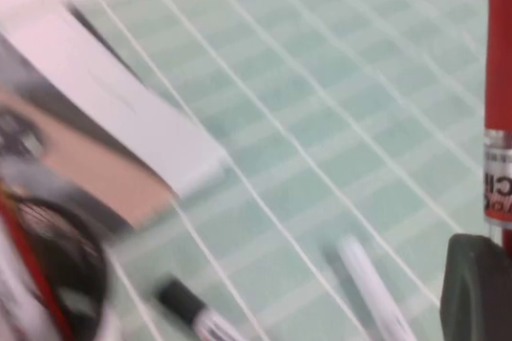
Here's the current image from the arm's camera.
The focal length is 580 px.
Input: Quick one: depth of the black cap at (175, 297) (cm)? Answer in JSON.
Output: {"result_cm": 32}
